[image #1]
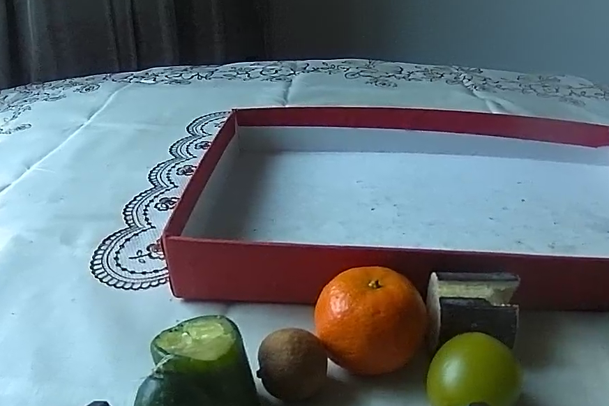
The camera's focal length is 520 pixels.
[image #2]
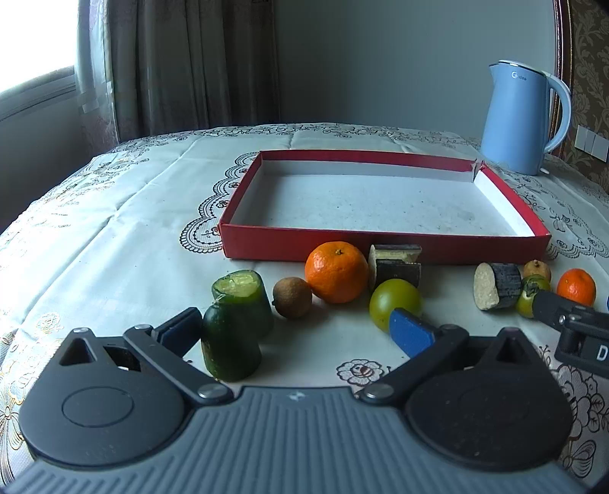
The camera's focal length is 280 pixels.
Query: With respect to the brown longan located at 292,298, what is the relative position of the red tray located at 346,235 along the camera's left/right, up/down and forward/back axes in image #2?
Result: Right: 3.8 cm, up: 3.9 cm, forward: 2.8 cm.
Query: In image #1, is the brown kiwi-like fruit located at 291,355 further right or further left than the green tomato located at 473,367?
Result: Left.
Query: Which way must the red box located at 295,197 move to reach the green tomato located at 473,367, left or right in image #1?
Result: Right.
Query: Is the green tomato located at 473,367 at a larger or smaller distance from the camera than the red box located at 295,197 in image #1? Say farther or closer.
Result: Closer.
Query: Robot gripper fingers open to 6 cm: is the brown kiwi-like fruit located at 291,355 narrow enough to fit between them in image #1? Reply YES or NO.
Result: YES.
